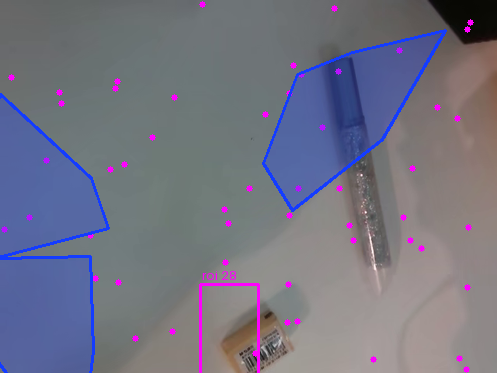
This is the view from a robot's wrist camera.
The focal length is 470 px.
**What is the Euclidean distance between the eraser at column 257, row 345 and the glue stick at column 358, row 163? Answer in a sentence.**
The eraser at column 257, row 345 and the glue stick at column 358, row 163 sit about 11 centimeters from each other.

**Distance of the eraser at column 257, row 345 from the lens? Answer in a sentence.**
The distance from the camera to the eraser at column 257, row 345 is 24 centimeters.

